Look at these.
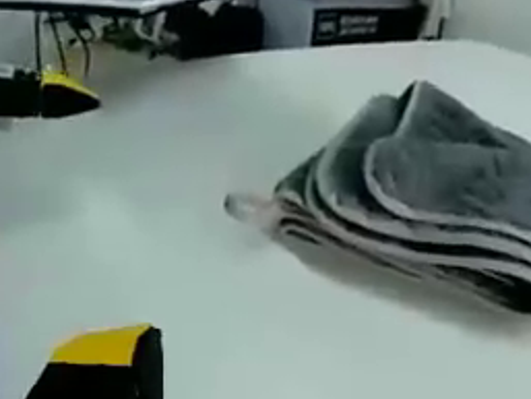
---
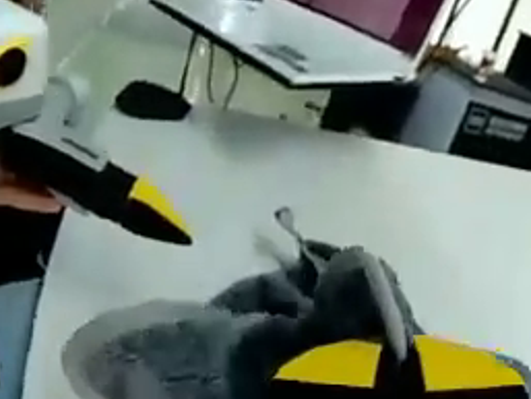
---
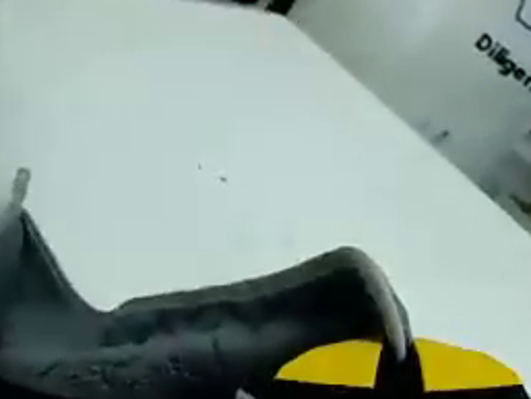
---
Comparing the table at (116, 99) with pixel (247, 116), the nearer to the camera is the table at (116, 99).
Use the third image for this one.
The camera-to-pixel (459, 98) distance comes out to 241.6 cm.
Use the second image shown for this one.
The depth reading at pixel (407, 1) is 56.9 cm.
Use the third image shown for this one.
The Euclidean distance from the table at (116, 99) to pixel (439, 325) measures 48.2 cm.
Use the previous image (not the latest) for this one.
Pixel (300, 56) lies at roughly 49.9 cm from the camera.
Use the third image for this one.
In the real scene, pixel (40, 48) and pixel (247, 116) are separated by 32.1 cm, point to point.
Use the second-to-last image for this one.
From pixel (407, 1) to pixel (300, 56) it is 21.6 cm.
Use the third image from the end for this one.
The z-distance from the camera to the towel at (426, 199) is 23.6 cm.
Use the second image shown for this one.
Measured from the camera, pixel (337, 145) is 64.2 cm away.
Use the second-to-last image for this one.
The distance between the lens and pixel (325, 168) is 56.1 cm.
